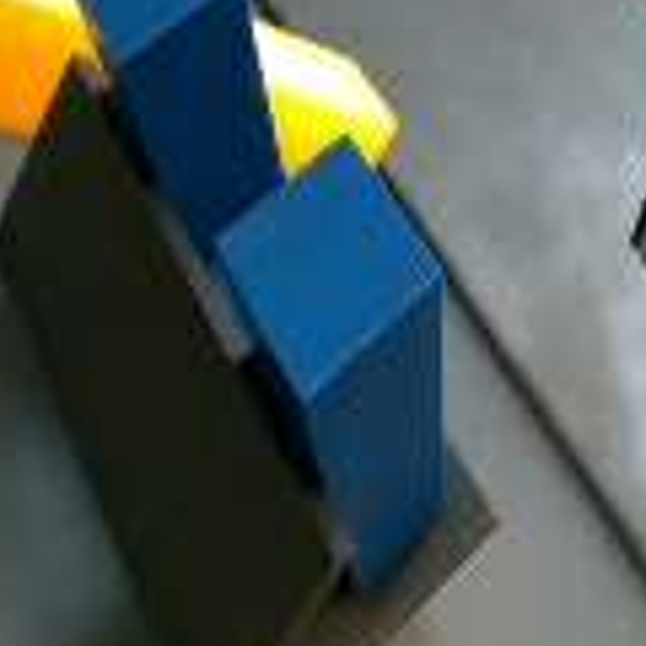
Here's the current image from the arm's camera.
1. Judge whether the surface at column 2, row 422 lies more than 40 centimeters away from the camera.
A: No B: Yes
A
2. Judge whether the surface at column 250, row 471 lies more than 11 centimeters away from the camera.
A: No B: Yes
B
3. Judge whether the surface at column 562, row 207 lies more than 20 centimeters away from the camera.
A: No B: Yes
B
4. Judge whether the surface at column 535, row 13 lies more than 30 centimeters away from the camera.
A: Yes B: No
A
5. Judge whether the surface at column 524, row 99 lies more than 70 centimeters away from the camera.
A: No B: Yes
A
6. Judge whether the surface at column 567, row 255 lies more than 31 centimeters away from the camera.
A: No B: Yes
B
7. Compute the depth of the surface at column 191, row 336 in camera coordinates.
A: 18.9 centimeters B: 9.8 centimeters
A
